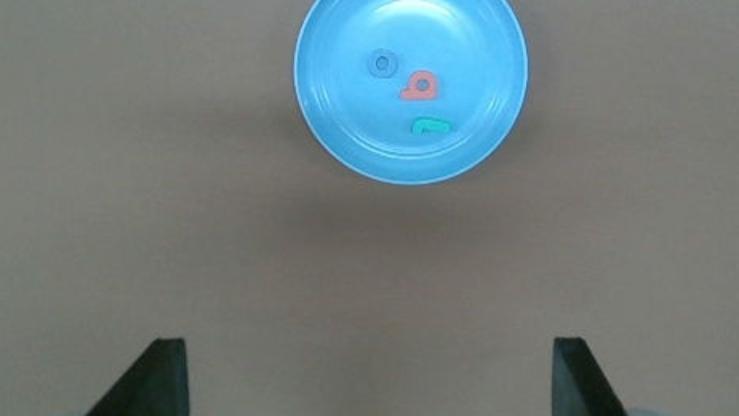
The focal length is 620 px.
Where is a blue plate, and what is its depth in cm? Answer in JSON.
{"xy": [411, 53], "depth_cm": 54.1}
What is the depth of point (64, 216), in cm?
57.0
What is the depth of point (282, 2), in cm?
53.4
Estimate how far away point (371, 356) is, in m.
0.607
